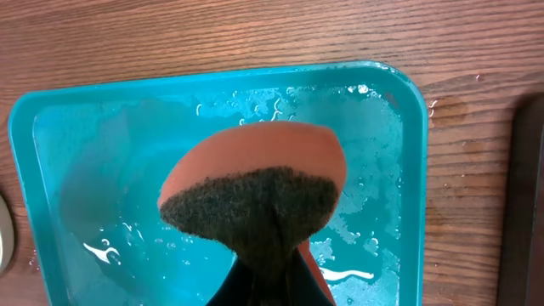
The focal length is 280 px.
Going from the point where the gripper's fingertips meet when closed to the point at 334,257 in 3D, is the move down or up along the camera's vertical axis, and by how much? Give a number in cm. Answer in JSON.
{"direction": "down", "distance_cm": 6.1}

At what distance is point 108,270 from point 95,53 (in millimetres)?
241

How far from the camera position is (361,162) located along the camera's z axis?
0.23 metres

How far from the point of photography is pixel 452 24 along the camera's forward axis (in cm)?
19.7

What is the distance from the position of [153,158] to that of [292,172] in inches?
9.34

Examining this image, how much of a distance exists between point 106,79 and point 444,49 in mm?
301

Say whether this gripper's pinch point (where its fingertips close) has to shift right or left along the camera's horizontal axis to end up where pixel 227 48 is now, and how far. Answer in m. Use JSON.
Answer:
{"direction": "left", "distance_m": 0.037}

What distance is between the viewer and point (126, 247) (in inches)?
12.00

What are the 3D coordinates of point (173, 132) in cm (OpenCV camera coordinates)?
(-9.2, -1.9, 26.4)

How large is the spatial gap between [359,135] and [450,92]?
2.88 inches

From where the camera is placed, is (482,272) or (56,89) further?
(56,89)

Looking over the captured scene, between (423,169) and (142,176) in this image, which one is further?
(142,176)

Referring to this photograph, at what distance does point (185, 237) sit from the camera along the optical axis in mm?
283

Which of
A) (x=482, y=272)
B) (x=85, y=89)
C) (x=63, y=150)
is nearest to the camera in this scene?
(x=482, y=272)

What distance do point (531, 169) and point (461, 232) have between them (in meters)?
0.07

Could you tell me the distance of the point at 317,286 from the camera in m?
0.06

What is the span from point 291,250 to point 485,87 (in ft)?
0.69

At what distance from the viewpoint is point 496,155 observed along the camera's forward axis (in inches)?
8.08

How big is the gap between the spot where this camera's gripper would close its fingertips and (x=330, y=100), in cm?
15.9

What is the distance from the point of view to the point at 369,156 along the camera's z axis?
226 millimetres

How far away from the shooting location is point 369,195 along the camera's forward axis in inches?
9.10

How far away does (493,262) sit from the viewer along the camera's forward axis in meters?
0.22

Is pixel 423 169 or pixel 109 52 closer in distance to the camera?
pixel 423 169

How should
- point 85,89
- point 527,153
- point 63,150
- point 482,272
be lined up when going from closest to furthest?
point 527,153 < point 482,272 < point 85,89 < point 63,150

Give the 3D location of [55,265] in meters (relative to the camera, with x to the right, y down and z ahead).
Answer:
(-0.260, 0.139, 0.332)

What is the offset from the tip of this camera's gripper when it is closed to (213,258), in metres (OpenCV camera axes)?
(-0.056, 0.074, 0.185)

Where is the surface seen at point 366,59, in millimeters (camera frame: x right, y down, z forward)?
(76, -72, 215)
